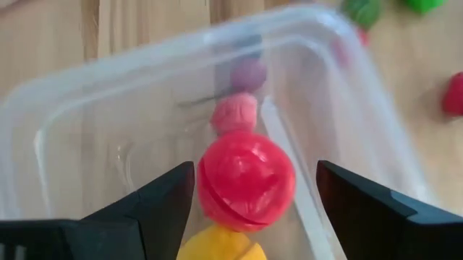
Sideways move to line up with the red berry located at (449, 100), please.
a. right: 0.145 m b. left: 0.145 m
a
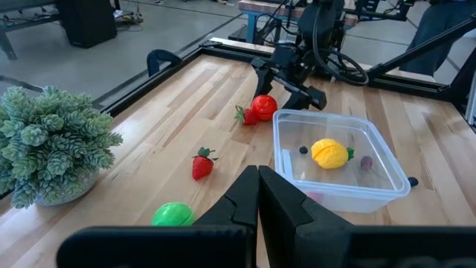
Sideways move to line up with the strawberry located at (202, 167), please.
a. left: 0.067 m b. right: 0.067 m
a
